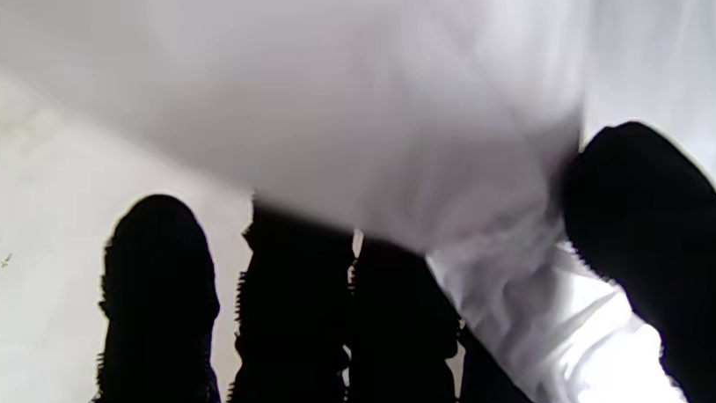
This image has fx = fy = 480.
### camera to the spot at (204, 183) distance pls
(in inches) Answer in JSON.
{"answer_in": 25.7}

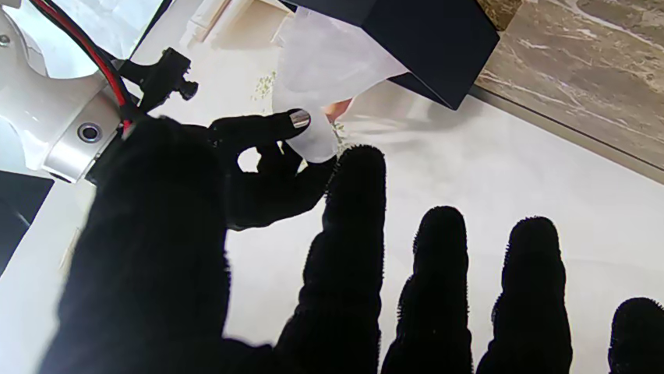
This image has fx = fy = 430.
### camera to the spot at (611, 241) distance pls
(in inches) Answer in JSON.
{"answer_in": 19.6}

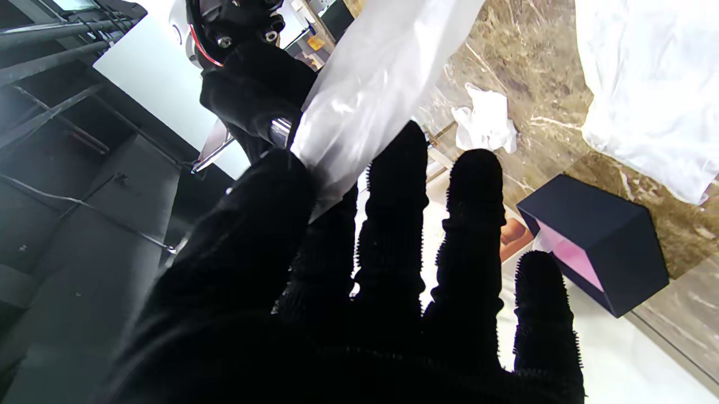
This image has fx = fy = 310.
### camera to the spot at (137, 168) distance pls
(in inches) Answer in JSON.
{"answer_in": 143.8}

